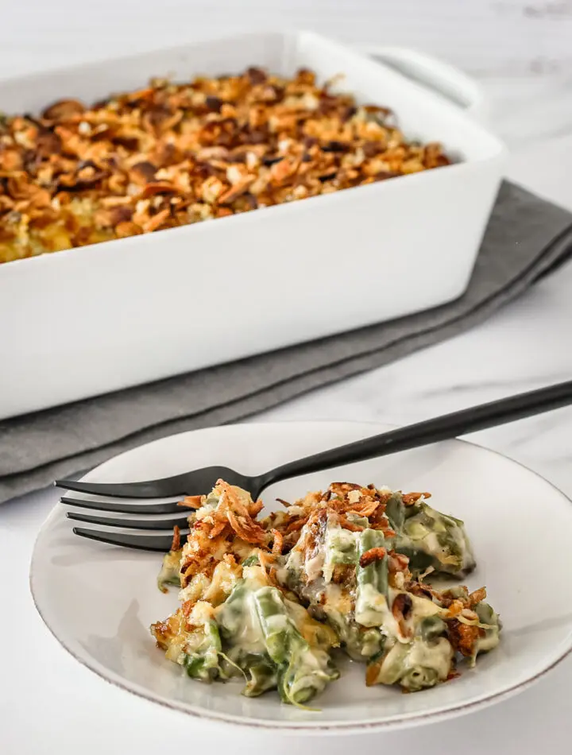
How far does the fork tine at (129, 487) lie from the point of view of this shot, in inches? A rough figure will do. Spell it out.

Twenty-three inches.

Could you estimate how far the green bean casserole at (322, 592) is from the camera, in inches? A rough figure will do. Spell it out.

Twenty-one inches.

Judge whether the green bean at (291, 650) lies more than 30 inches away from the camera. Answer yes or no.

No.

Does the spot at pixel (48, 165) lie farther from the camera than the spot at pixel (322, 640)? Answer yes or no.

Yes.

How far does the spot at pixel (408, 207) lie from the point of view of this shot, in inches? A rough figure will do. Spell it out.

Twenty-eight inches.

What distance is the baking dish handle at (432, 76) from the camera at, in inches? A rough figure will do. Spell it out.

Thirty-four inches.

So how far away from us is the spot at pixel (383, 279) in this picture, in inches? A rough figure will do. Spell it out.

Twenty-nine inches.

